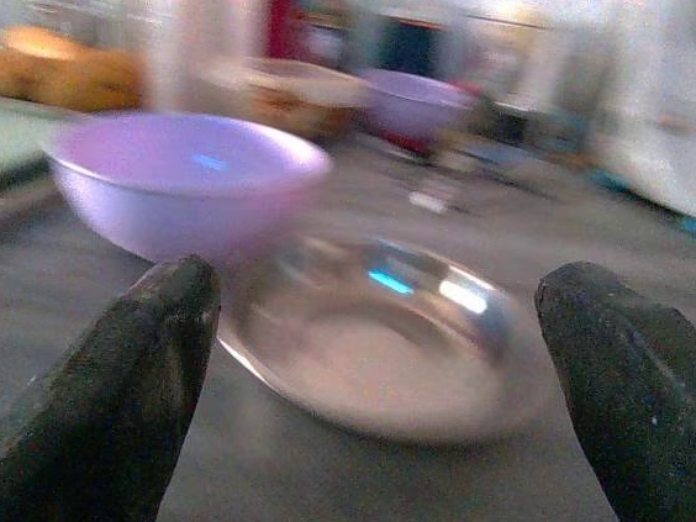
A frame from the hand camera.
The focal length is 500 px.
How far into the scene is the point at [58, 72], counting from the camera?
About 43.5 centimetres.
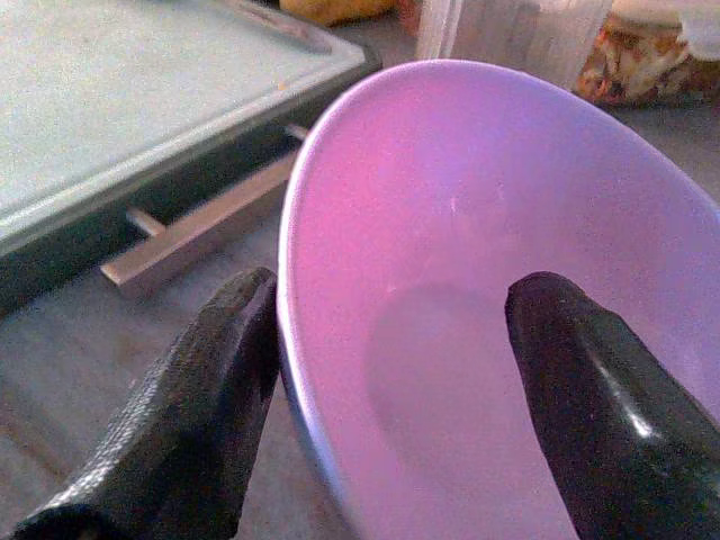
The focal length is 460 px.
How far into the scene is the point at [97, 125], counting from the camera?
About 18.6 centimetres.
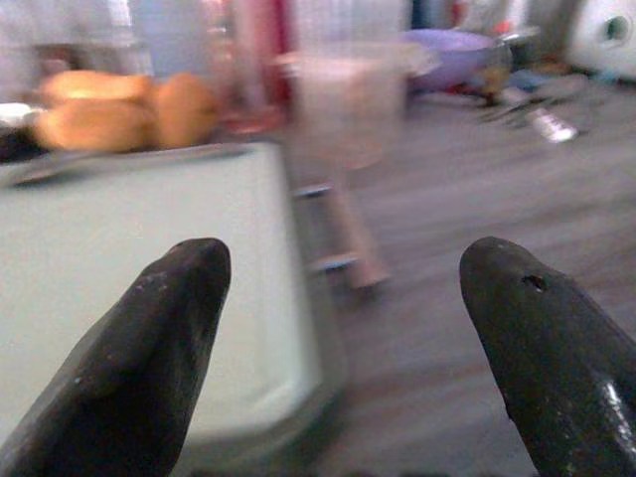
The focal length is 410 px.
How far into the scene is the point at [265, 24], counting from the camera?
About 37.4 centimetres.
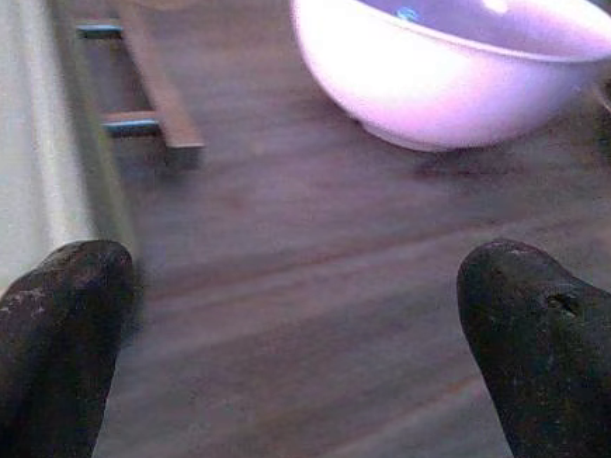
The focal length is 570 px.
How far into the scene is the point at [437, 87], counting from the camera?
About 20.1 centimetres.
